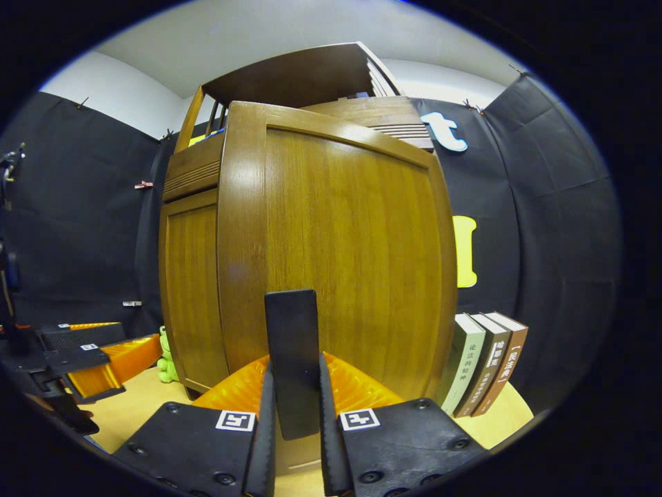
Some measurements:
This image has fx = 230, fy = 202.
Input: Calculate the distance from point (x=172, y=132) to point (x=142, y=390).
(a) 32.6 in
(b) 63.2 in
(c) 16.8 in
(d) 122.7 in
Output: b
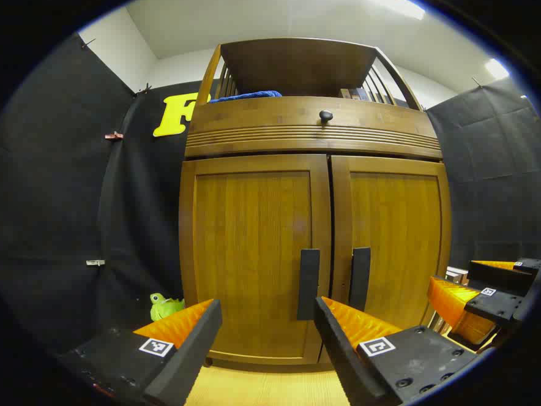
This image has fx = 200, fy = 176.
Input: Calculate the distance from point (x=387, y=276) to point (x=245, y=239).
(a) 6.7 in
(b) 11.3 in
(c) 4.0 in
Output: b
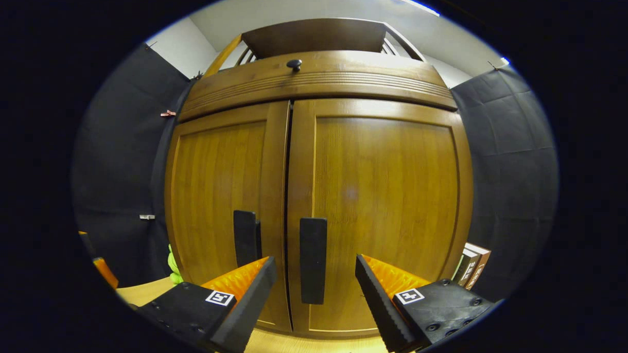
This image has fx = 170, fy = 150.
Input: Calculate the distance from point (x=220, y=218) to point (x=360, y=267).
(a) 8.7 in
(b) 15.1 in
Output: a
